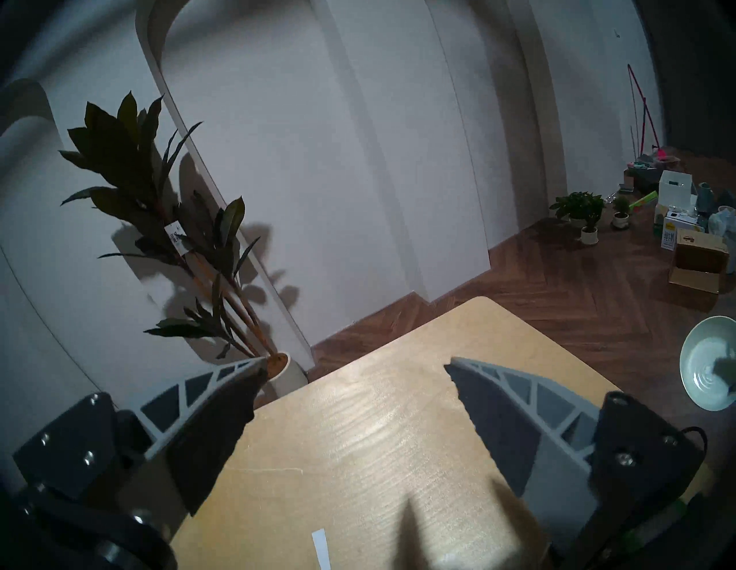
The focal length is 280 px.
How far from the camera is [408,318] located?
66.63 inches

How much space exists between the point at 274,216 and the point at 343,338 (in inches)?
32.86

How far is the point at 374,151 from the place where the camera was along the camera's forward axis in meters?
1.39

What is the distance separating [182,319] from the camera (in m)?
1.19

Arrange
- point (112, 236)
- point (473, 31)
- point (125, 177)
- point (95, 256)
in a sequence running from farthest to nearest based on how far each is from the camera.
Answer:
point (473, 31) → point (95, 256) → point (112, 236) → point (125, 177)

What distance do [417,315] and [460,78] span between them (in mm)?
1440

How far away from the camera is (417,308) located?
1742mm

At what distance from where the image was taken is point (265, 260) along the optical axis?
153.2cm

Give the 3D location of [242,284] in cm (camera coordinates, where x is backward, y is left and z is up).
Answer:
(-134.0, 58.4, -0.7)

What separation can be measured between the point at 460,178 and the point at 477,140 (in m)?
0.40

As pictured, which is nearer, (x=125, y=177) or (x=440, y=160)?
(x=125, y=177)

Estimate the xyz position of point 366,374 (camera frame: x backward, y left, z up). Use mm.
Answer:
(-422, -7, -139)

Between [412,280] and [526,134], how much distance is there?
1303 millimetres

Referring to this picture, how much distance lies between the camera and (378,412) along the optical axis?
0.36 metres

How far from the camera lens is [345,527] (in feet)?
0.82

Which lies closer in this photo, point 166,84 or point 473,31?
point 166,84

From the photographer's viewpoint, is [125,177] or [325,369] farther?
[325,369]

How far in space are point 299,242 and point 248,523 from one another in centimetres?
138.9

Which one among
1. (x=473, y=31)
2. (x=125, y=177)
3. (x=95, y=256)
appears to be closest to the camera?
(x=125, y=177)

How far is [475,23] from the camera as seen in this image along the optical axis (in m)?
1.39

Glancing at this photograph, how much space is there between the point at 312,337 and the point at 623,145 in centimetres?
334.0

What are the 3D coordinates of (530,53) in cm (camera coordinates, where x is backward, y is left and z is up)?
(-148.3, -109.5, 149.1)

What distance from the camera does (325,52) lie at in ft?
4.07
